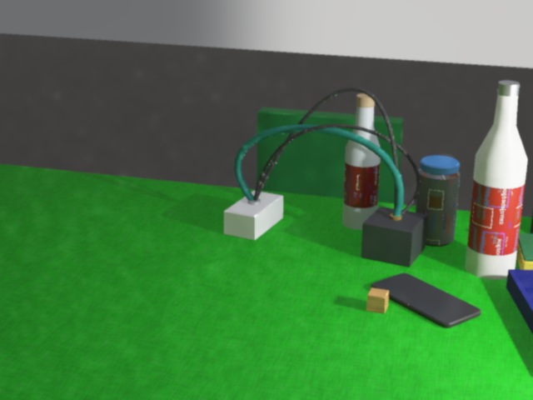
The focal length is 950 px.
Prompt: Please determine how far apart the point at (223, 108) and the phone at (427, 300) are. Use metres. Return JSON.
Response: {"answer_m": 3.52}

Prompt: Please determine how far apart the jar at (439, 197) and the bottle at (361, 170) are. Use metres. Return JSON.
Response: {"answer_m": 0.14}

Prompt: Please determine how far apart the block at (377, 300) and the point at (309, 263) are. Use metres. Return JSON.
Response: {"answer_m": 0.19}

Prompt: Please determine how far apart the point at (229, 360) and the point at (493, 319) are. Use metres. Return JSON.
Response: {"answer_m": 0.39}

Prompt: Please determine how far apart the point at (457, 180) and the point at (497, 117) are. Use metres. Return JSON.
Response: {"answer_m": 0.17}

